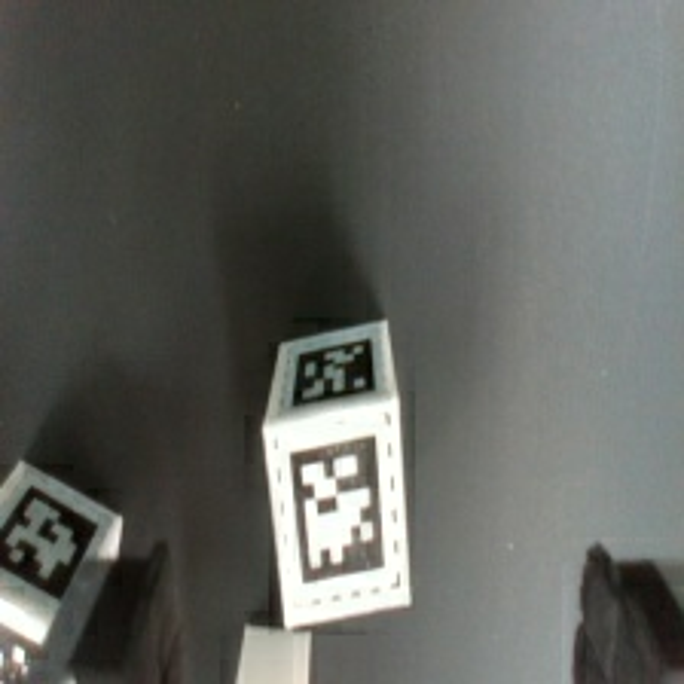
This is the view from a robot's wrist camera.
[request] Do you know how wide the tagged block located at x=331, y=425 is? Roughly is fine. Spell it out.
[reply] Three centimetres.
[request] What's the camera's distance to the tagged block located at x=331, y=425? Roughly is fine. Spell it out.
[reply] Eleven centimetres.
